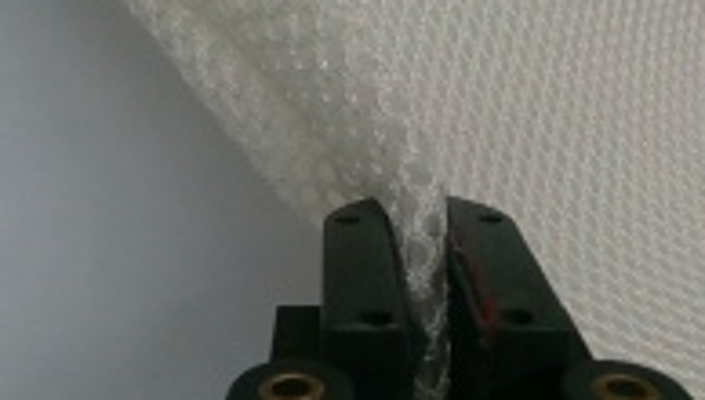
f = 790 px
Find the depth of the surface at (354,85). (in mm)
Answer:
125 millimeters
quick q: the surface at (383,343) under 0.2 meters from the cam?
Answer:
yes
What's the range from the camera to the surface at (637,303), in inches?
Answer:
6.6 inches
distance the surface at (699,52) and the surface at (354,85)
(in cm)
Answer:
11.8 centimeters
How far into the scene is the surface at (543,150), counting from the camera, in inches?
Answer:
7.0 inches
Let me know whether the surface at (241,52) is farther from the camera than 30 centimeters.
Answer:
no
